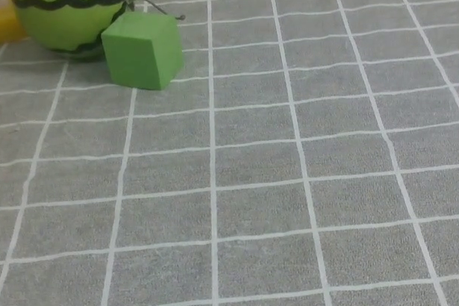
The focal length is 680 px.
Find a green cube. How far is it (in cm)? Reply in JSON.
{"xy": [142, 50], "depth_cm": 40.7}
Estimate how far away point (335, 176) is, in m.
0.353
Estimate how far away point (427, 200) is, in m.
0.335
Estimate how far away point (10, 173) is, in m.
0.369
